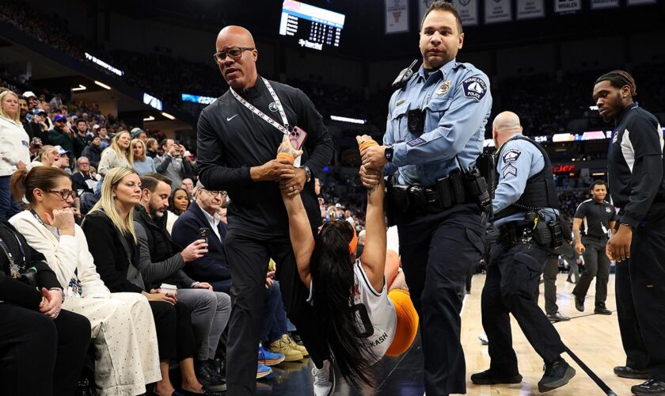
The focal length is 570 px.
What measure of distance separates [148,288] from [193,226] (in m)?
0.72

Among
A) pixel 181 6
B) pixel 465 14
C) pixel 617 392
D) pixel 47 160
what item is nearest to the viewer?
pixel 617 392

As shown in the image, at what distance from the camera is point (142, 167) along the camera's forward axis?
6988 mm

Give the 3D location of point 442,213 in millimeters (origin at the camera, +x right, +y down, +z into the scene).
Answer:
(518, 73, 2701)

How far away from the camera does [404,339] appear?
337cm

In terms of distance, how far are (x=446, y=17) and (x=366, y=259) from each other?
127 cm

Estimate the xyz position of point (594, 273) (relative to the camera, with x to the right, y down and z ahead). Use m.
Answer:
(3.61, 1.04, 7.86)

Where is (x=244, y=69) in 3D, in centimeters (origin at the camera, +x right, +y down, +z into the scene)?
(-46, -66, 296)

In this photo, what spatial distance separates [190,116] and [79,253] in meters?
19.9

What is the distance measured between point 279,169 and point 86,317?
1.34 metres

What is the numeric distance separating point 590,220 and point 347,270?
21.3 feet

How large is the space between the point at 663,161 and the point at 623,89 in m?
0.54

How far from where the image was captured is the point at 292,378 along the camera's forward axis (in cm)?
411

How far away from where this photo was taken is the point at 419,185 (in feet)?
9.00

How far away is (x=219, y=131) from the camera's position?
9.77 ft

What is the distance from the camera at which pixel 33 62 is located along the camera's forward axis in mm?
16062

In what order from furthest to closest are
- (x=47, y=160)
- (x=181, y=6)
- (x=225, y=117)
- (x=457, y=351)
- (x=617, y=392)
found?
(x=181, y=6)
(x=47, y=160)
(x=617, y=392)
(x=225, y=117)
(x=457, y=351)

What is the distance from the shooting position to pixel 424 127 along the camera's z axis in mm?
2797

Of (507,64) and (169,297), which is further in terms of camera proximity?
(507,64)

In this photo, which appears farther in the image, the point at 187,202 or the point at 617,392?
the point at 187,202

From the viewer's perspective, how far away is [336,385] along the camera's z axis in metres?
3.88

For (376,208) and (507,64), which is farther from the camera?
(507,64)

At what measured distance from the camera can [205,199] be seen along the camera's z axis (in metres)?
4.66
